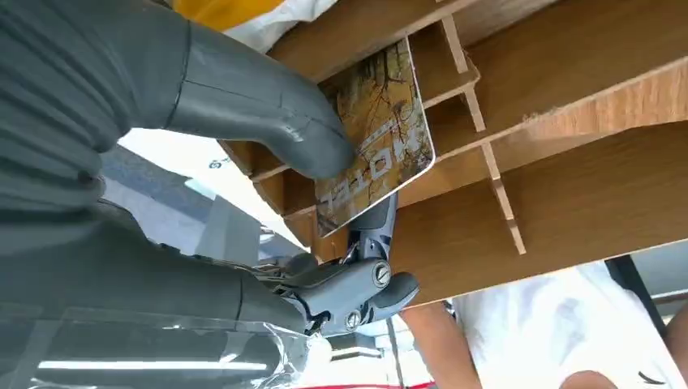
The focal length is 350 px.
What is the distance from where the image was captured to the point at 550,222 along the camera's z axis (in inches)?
7.37

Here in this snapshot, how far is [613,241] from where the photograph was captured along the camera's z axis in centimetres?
17.1

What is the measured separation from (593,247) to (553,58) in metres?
0.097

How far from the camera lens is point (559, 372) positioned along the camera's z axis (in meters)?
0.666

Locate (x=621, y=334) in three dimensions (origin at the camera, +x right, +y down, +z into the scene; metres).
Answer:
(0.530, 0.264, 0.667)

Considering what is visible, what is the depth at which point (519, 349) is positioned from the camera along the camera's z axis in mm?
713

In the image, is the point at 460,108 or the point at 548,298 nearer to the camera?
the point at 460,108

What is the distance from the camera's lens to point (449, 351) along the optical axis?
2.499 ft

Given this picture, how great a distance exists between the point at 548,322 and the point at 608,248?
652 mm

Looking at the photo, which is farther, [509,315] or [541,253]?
[509,315]

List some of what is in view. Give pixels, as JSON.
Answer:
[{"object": "card", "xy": [381, 138]}]

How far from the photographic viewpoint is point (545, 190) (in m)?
0.196

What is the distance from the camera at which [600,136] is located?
0.636 feet

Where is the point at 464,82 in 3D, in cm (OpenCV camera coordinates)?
(4.3, -4.1, 12.5)

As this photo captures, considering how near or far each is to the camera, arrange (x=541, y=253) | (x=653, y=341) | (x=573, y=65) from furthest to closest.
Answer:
(x=653, y=341), (x=541, y=253), (x=573, y=65)

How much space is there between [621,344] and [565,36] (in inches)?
29.98

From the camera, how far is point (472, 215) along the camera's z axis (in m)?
0.207

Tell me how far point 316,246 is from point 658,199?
172 mm
